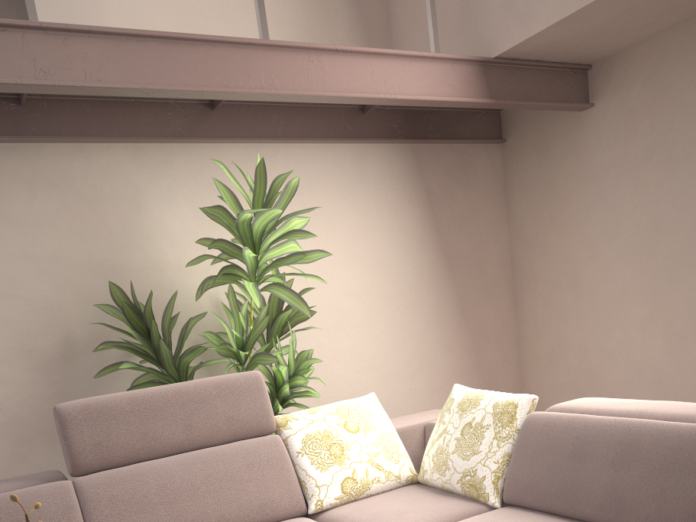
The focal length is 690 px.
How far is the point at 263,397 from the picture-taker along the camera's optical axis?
8.89 ft

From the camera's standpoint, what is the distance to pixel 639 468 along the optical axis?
1912mm

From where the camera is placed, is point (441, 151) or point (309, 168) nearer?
point (309, 168)

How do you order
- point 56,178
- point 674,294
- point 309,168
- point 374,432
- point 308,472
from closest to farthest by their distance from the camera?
point 308,472
point 374,432
point 56,178
point 674,294
point 309,168

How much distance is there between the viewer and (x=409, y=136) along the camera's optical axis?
4.33 m

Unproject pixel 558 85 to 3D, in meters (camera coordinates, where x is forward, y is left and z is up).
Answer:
(3.98, -1.10, 0.88)

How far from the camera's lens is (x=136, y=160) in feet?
11.6

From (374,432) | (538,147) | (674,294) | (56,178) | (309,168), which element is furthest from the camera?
(538,147)

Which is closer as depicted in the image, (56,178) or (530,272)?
(56,178)

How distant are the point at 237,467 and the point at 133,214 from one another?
151cm

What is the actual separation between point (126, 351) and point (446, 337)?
2036 mm

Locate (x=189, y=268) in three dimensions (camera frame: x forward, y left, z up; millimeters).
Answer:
(3594, 789, -44)

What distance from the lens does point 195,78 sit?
2.99 m

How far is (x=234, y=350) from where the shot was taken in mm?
2894

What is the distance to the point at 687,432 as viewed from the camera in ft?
6.12

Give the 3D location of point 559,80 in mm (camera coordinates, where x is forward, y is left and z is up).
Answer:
(3988, -1111, 908)

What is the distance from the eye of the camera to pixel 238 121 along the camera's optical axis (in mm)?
3815

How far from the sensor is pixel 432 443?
2.71 m

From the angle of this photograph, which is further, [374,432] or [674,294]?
[674,294]

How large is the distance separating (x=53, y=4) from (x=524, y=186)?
2.68 meters

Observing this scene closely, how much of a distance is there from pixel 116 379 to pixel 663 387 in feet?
9.30

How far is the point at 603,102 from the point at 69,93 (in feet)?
8.78

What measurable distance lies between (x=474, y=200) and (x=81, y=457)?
2979 mm
